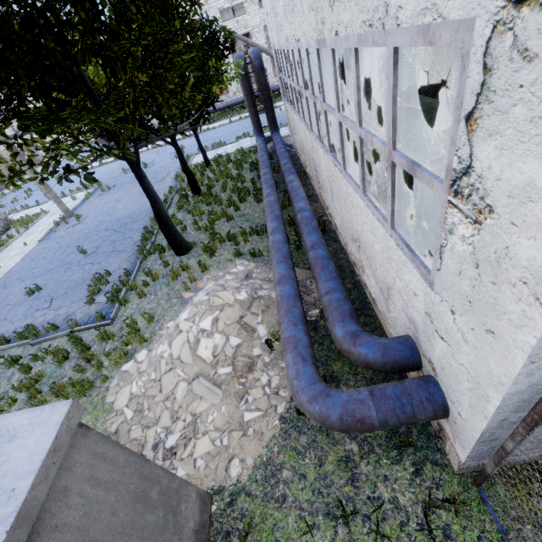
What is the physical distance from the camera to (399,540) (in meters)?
3.67

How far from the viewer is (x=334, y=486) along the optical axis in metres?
4.27

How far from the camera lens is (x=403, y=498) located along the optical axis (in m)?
3.96

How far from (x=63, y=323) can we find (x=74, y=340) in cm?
232

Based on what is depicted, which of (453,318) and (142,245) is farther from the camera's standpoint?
(142,245)

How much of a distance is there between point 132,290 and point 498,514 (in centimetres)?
1058

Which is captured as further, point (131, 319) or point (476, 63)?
point (131, 319)

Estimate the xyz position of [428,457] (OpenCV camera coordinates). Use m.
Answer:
(2.45, 2.92, 4.23)

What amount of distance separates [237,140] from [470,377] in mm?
23264

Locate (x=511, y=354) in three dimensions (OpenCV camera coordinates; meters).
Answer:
(1.92, 0.66, 2.16)

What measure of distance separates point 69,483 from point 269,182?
10162mm

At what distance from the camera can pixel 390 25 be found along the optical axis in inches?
105

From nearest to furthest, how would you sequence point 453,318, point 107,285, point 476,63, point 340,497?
point 476,63, point 453,318, point 340,497, point 107,285

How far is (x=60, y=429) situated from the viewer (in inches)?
90.9

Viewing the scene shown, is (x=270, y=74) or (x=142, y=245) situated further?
(x=270, y=74)

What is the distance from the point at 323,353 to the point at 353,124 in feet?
15.0

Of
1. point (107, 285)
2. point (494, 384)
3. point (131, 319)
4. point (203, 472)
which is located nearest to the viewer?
point (494, 384)

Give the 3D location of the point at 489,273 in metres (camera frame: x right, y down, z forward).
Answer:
(1.75, 0.02, 2.17)

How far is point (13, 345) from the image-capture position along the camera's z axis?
922 centimetres

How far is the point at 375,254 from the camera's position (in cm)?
525

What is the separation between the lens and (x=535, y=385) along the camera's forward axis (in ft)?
7.60

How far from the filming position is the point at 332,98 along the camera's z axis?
24906 mm

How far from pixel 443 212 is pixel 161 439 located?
632 centimetres
